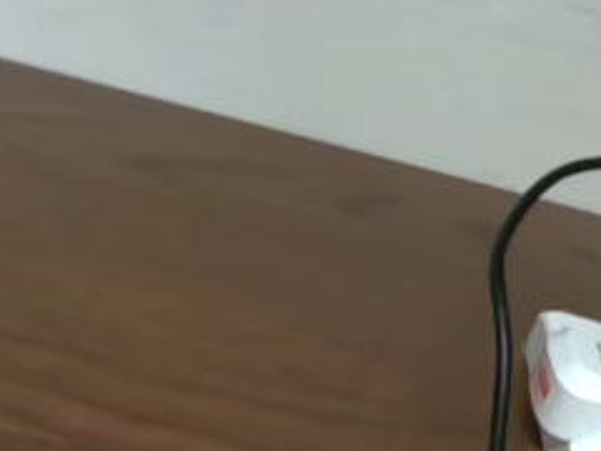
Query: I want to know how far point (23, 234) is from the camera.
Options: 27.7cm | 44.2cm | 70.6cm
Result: 44.2cm
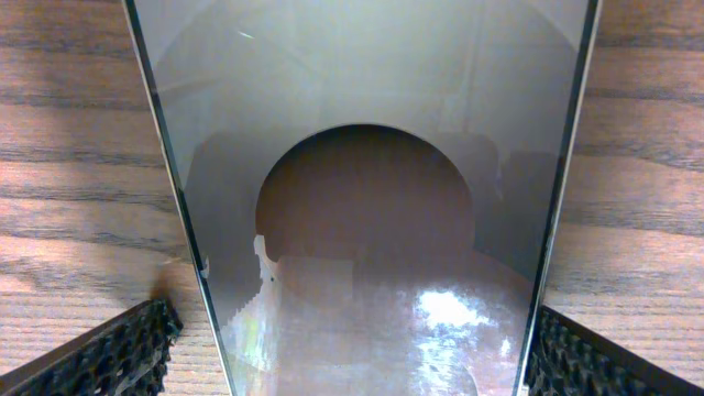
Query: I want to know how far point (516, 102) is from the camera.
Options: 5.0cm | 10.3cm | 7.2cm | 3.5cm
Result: 7.2cm
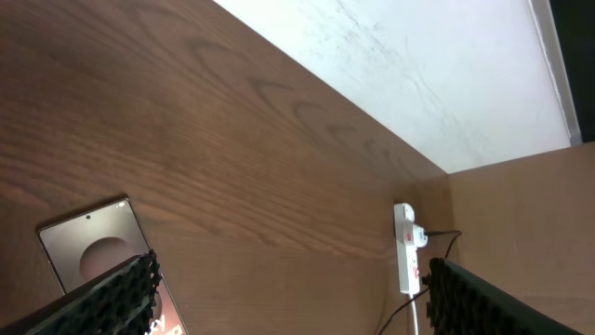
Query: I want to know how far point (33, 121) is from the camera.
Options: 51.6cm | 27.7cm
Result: 27.7cm
